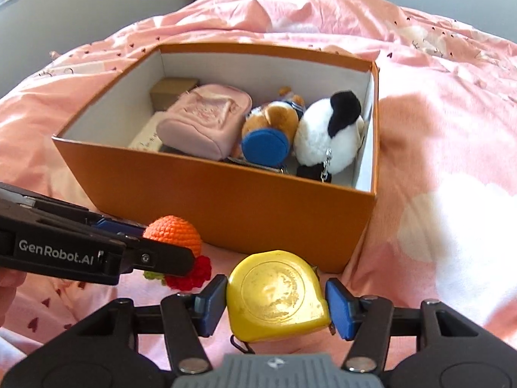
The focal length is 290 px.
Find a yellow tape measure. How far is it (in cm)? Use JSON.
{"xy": [277, 295], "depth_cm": 13.3}
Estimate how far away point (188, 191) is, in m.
0.212
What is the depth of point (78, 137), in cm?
24.3
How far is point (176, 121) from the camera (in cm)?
28.6
